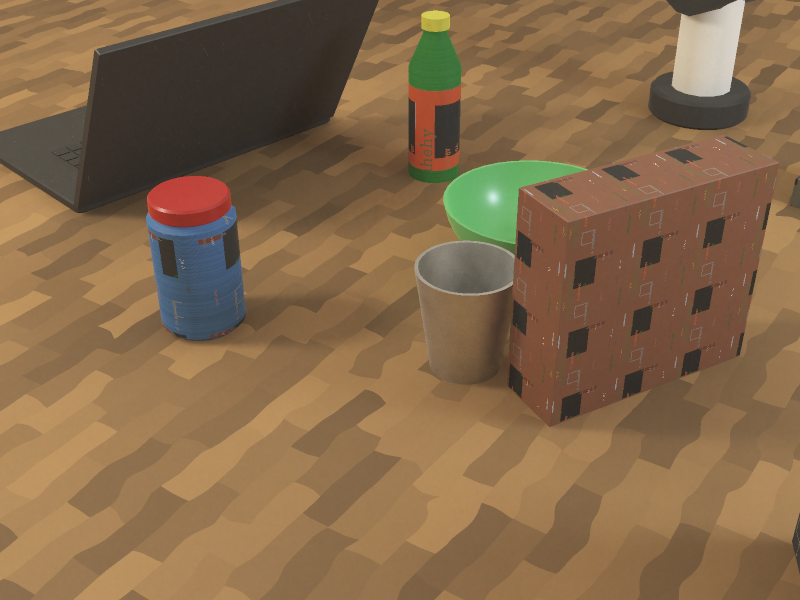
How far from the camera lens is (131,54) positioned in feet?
3.170

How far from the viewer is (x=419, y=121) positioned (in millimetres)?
1136

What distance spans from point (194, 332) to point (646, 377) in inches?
14.96

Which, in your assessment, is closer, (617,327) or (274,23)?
(617,327)

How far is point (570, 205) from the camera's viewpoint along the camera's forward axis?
73.2cm

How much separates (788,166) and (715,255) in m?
0.459

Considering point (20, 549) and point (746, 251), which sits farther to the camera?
point (746, 251)

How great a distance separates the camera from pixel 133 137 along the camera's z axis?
1070 millimetres

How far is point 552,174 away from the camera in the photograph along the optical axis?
3.497 ft

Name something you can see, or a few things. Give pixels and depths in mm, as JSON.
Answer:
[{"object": "cup", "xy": [464, 318], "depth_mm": 810}, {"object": "box", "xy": [635, 274], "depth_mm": 771}]

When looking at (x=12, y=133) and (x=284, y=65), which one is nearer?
(x=284, y=65)

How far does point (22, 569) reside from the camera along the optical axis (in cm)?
68.9

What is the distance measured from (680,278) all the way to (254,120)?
0.583 meters

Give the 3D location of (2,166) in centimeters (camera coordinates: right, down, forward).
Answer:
(-46.0, -15.5, 121.3)

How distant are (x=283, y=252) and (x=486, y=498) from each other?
394 mm

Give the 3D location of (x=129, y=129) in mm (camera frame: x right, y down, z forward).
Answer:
(-272, -172, 1055)

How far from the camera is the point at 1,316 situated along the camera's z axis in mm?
946

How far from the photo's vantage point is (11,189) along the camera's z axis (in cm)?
116.2
